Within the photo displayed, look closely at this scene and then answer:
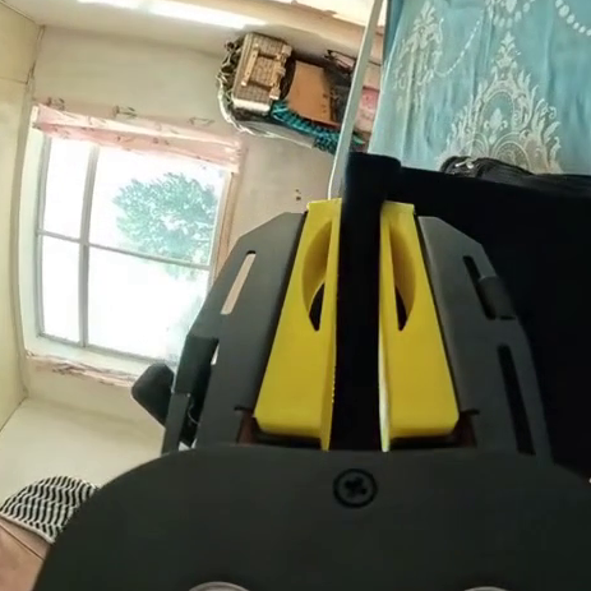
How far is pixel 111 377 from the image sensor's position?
5.133 metres

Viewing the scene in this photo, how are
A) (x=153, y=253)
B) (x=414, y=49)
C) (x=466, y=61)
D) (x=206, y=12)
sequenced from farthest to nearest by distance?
1. (x=153, y=253)
2. (x=206, y=12)
3. (x=414, y=49)
4. (x=466, y=61)

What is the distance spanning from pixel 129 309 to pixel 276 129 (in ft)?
11.603

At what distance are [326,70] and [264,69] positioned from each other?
646 millimetres

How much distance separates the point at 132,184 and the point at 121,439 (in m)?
3.619

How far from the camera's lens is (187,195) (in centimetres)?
449.3

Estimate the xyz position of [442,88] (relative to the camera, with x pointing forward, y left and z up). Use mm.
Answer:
(867, -420, 596)

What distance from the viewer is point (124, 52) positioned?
3401 mm

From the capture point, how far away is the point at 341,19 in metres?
2.368

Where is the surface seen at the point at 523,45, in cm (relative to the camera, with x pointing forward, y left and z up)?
(52.3, -47.1, 51.1)

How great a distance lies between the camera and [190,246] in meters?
4.846

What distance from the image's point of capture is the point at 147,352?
5.540 m

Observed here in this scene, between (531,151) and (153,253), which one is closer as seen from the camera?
(531,151)

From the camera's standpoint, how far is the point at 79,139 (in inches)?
151.87

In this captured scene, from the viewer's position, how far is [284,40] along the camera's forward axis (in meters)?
2.779

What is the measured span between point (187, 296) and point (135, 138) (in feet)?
7.445

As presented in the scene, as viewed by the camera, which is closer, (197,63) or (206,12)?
(206,12)

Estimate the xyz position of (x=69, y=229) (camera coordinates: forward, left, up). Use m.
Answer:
(4.690, 3.307, 0.793)

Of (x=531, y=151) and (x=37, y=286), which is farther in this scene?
(x=37, y=286)

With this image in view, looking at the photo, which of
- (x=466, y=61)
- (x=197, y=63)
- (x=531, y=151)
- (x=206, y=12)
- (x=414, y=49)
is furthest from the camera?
(x=197, y=63)

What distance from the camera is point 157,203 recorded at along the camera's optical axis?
4534 millimetres

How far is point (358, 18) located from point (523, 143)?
2539 millimetres

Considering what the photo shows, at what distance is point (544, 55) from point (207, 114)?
13.264 ft
